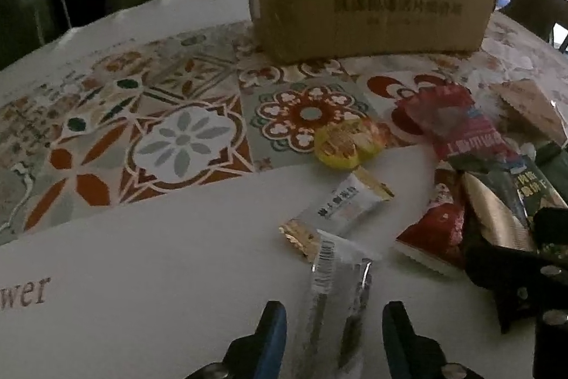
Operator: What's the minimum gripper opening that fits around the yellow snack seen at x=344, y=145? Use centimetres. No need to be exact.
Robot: 4 centimetres
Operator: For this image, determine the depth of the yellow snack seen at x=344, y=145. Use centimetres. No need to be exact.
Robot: 18 centimetres
